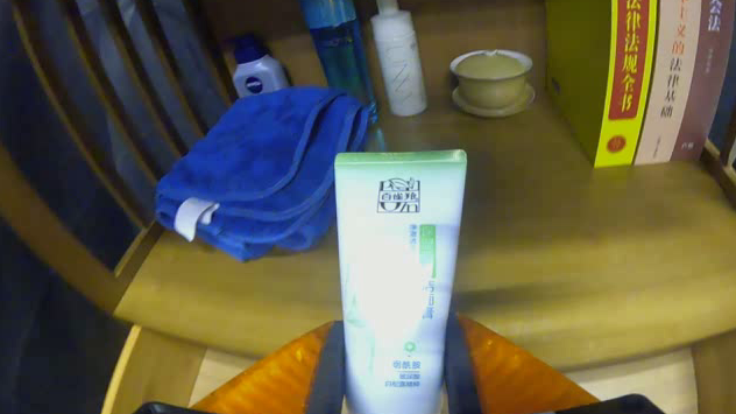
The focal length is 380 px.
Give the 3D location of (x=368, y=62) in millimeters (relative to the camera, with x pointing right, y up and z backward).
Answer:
(-1, 179, -388)

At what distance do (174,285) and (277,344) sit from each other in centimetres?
12.3

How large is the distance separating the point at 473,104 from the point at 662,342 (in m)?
0.300

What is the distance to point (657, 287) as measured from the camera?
188mm

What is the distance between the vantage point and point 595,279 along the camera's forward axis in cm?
20.9

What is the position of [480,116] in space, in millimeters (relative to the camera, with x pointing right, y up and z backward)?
(118, 109, -380)

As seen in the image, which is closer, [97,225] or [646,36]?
[646,36]

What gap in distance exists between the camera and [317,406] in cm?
8.5

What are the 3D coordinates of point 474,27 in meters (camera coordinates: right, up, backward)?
(0.111, 0.216, -0.349)

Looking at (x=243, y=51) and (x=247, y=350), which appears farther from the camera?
(x=243, y=51)

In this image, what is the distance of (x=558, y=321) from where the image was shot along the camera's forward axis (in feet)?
0.646

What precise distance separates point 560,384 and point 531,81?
1.308ft

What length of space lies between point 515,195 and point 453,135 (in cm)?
11.1

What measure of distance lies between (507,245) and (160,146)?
0.338 m

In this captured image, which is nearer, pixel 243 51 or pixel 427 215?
pixel 427 215

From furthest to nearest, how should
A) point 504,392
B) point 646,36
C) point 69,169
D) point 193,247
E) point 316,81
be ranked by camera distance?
point 316,81 → point 193,247 → point 69,169 → point 646,36 → point 504,392

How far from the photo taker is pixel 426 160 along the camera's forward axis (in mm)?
103

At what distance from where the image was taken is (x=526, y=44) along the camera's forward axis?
0.352 meters

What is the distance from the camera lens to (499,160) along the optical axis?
322 mm

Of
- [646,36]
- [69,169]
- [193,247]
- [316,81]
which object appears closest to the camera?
[646,36]

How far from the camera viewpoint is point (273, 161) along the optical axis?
0.926 feet

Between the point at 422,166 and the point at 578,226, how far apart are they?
0.648ft

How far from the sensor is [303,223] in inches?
10.62
